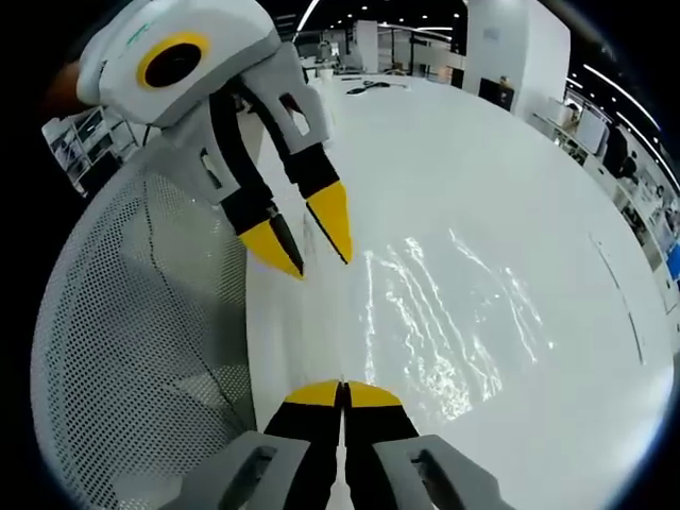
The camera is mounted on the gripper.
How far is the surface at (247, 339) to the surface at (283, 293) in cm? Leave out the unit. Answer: 5.1
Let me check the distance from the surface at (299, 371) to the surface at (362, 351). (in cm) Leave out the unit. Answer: 5.0
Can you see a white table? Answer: yes
